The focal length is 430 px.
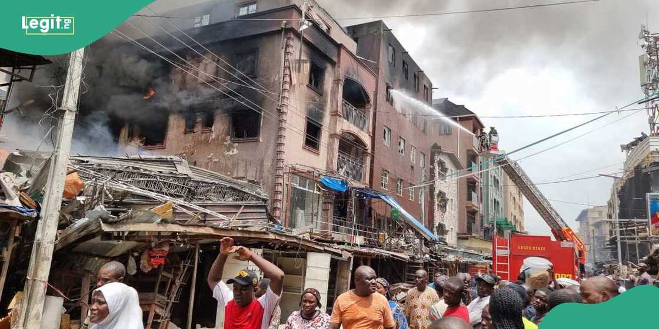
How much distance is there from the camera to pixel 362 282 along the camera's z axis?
3910 mm

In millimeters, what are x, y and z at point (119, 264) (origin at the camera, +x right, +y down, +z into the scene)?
(-1600, 761, 3311)

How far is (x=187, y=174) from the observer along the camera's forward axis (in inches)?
498

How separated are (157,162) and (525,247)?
36.7 feet

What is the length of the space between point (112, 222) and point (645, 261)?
11267 mm

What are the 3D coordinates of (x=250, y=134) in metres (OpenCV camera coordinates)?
(-3.17, -1.19, 17.36)

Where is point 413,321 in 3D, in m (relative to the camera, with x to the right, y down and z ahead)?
(1.08, 2.02, 5.56)

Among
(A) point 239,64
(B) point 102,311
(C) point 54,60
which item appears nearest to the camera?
(B) point 102,311

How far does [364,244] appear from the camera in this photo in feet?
58.4

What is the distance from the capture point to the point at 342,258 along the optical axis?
1337 cm

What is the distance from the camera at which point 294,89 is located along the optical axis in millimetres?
17172

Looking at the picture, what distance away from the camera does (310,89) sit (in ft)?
59.3

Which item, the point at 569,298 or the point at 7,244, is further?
the point at 7,244

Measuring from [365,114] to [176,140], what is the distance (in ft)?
30.0

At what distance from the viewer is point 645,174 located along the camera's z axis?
12719 millimetres

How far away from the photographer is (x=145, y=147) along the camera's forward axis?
18672mm

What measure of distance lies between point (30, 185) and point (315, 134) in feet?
39.4

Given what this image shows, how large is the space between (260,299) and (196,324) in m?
7.75

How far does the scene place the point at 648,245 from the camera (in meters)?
20.3

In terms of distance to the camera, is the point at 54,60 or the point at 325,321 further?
the point at 54,60

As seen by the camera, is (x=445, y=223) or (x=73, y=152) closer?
(x=73, y=152)

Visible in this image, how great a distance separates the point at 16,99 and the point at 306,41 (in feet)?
33.2

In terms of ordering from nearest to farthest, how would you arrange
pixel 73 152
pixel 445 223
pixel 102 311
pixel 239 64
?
pixel 102 311 < pixel 73 152 < pixel 239 64 < pixel 445 223
